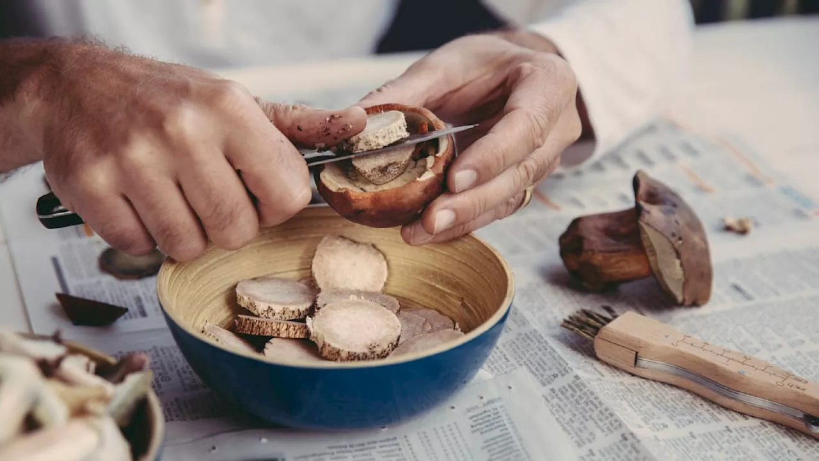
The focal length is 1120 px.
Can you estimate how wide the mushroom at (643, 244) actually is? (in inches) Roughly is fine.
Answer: The width of the mushroom at (643, 244) is 2 in.
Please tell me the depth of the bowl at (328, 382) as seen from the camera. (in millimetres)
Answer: The depth of the bowl at (328, 382) is 449 mm.
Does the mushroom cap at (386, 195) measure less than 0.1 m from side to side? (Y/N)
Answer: Y
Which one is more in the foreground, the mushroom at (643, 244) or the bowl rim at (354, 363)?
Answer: Between the bowl rim at (354, 363) and the mushroom at (643, 244), the nearer to the camera turns out to be the bowl rim.
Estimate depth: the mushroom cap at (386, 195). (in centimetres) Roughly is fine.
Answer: Measured from the camera, the mushroom cap at (386, 195) is 50 cm away.
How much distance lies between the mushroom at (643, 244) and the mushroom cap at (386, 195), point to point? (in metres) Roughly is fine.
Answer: Going straight from the mushroom at (643, 244) to the mushroom cap at (386, 195) covers 0.16 m.
